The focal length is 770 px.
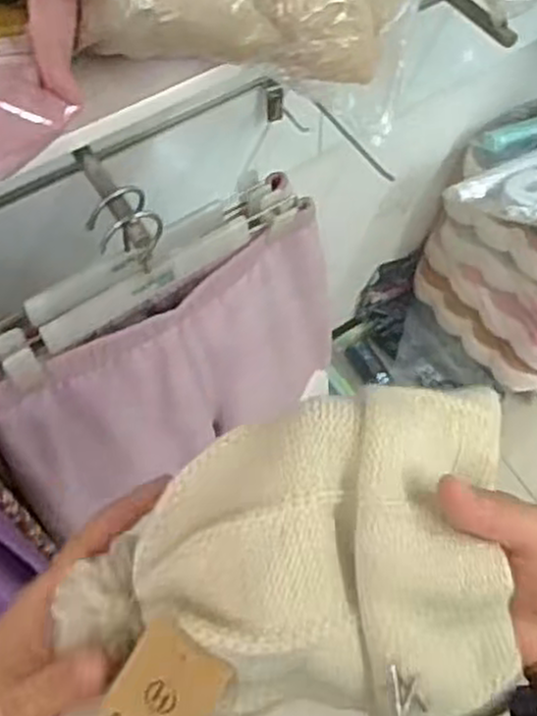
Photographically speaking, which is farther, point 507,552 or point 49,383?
point 49,383

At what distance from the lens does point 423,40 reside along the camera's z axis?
1373 millimetres

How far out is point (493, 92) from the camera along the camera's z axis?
4.864 ft

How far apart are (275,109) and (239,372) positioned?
365mm

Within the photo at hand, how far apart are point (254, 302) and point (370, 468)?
43.0cm

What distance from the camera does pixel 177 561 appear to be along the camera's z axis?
1.367ft

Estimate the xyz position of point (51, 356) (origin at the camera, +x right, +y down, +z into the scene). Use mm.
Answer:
(-179, -5, 654)

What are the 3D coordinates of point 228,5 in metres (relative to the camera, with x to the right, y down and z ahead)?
(-0.031, -0.270, 0.560)

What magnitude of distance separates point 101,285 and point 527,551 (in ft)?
1.355

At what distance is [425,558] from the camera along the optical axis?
1.263 ft

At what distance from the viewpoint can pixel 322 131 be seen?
3.711 ft

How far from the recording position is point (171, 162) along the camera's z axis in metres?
1.004

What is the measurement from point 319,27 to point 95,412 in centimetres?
40.8

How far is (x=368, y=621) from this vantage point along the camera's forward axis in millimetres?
392

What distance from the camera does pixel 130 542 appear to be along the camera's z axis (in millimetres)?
457

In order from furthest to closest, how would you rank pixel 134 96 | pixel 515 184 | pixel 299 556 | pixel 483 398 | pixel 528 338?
pixel 528 338 > pixel 515 184 > pixel 134 96 > pixel 483 398 > pixel 299 556

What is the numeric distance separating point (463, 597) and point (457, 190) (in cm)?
112.6

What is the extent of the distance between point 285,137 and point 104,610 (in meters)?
0.852

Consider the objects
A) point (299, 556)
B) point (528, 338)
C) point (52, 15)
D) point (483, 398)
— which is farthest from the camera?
point (528, 338)

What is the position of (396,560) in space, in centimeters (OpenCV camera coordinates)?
(6.1, 9.3, 38.5)

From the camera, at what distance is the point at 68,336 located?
65.6cm

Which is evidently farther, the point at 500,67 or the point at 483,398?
the point at 500,67

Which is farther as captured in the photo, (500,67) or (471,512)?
(500,67)
